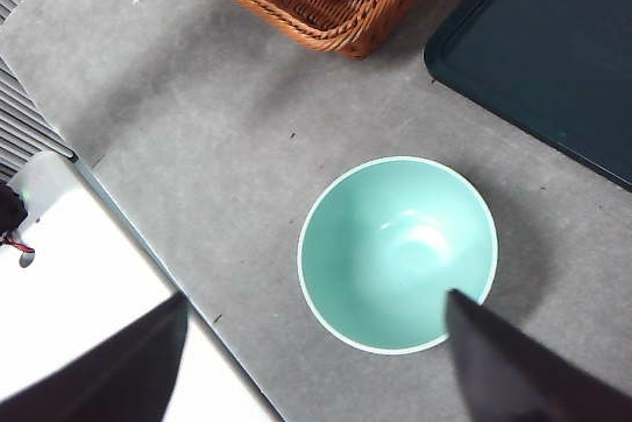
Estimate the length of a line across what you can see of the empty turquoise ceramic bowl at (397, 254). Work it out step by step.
True span ≈ 11.9 cm
Opposite edges: (323, 326), (467, 182)
Apparent span = sqrt((467 - 323)^2 + (326 - 182)^2) = 204 px
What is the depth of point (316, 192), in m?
0.411
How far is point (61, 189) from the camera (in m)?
0.526
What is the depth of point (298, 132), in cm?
44.0
